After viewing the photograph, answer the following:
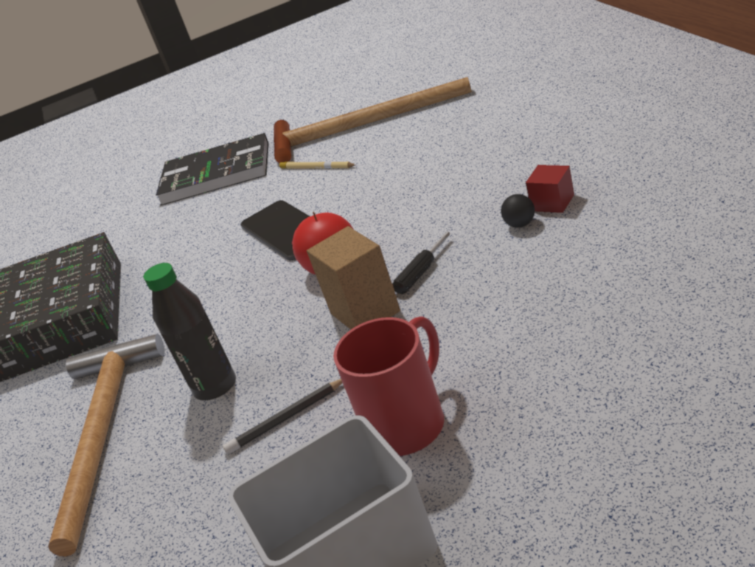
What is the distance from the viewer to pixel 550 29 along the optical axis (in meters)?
1.510

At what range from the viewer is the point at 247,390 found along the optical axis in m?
0.940

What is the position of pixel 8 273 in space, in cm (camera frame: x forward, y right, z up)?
(119.1, -49.4, 1.3)

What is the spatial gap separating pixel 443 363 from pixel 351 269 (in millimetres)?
136

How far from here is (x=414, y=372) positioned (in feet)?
2.510

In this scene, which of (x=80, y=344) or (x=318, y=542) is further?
(x=80, y=344)

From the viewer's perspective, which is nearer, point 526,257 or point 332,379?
point 332,379

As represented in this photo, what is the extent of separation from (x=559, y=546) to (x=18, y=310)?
0.737m

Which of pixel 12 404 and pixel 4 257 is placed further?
pixel 4 257

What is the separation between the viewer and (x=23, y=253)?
4.458ft

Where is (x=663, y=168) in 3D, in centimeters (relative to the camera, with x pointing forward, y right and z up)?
(106.9, 34.3, 13.8)

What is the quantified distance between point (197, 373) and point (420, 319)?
0.256 metres

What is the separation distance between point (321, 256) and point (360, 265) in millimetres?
46

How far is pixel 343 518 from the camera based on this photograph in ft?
2.491

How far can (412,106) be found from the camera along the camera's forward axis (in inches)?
54.39

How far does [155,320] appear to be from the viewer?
35.23 inches

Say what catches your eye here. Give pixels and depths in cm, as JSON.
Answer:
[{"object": "hammer", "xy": [362, 117], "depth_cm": 138.3}]

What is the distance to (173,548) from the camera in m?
0.788
